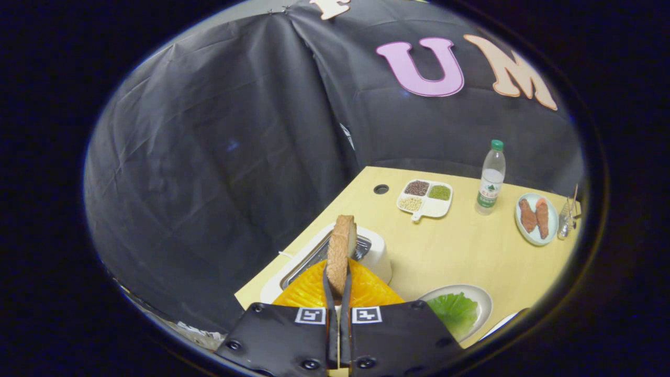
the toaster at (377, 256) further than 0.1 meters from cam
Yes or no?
Yes
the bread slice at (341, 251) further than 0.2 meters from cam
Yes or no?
No
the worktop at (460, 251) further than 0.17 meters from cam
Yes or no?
Yes
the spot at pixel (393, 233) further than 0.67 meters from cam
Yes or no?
No
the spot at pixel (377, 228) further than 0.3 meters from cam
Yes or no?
Yes
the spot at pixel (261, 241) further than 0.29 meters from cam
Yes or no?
Yes
